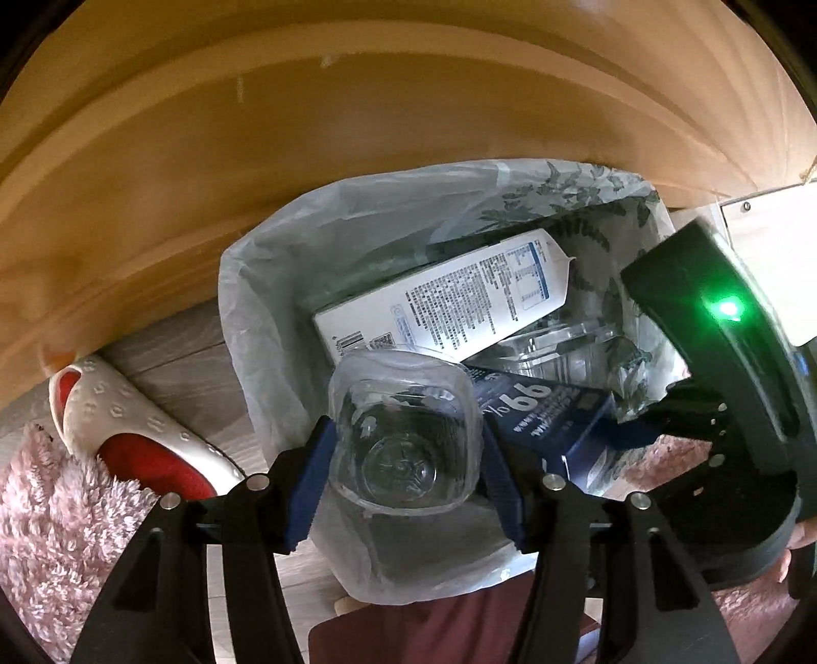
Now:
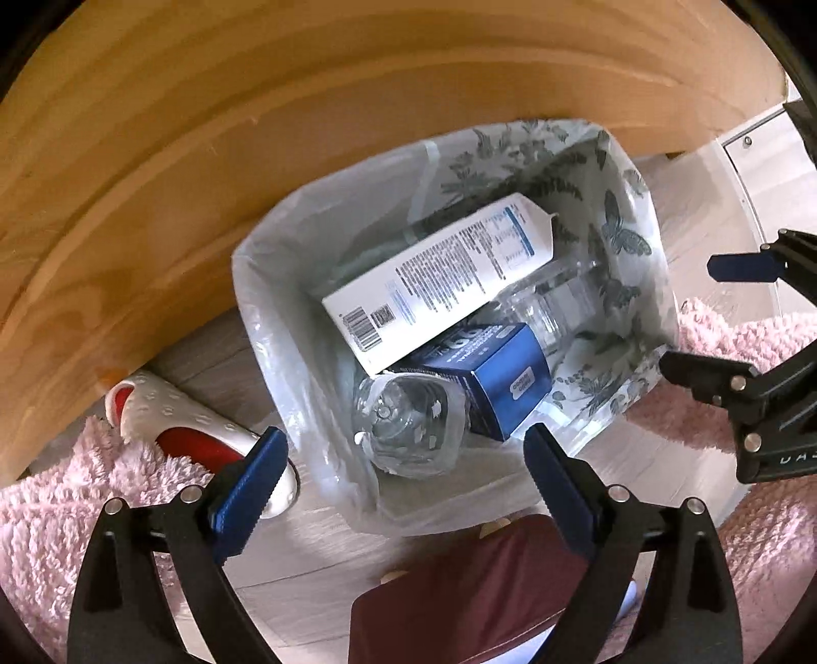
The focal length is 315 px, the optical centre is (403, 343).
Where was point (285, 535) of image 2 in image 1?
hidden
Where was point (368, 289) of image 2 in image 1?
[371, 312]
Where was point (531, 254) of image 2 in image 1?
[546, 297]
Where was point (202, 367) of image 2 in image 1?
[160, 361]
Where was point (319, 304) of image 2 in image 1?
[310, 319]
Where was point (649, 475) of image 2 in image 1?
hidden
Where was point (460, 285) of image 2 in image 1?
[472, 321]
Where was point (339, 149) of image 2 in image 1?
[403, 143]
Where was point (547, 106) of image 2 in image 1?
[618, 154]
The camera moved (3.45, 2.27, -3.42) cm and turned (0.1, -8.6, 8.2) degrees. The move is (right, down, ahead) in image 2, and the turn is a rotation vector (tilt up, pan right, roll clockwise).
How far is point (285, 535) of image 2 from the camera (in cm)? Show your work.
Same point in image 1: hidden, so can't triangulate
Estimated depth ~ 32.5 cm
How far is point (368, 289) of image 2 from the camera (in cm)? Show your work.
Same point in image 1: (371, 312)
Lens distortion: small
With the camera's turn undone = (371, 312) rotated by (-0.1, 8.6, -8.2) degrees = (414, 314)
Shift in x = 414 - 368 = 46 px
Pixels from centre = 414 - 403 = 11 px
Depth = (focal length * move right - pixels from centre * move ahead) / shift = (315 * 3.45 - 11 * (-3.42)) / 46 = (1086.75 - (-37.62)) / 46 = 1124.37 / 46 = 24.4 cm
